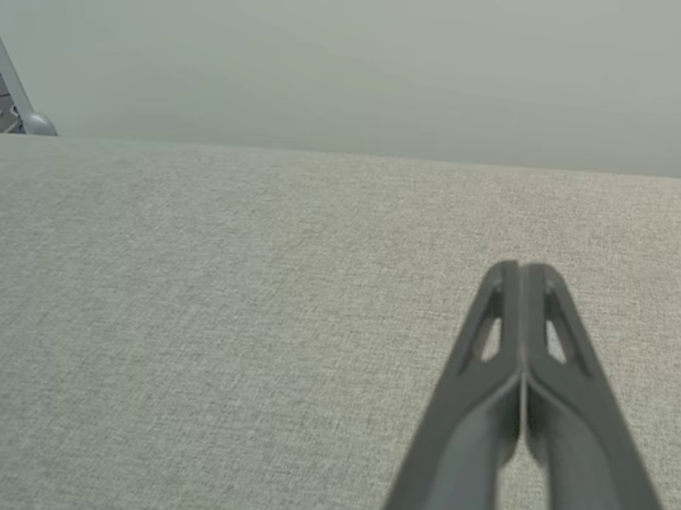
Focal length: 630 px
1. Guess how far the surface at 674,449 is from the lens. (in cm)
23.3 cm
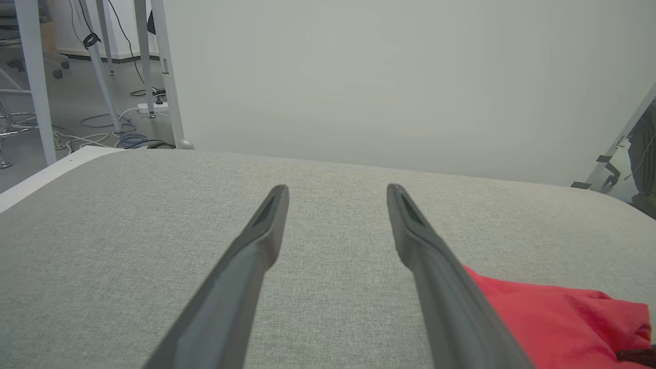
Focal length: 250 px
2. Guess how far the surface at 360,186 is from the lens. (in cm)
38.4 cm
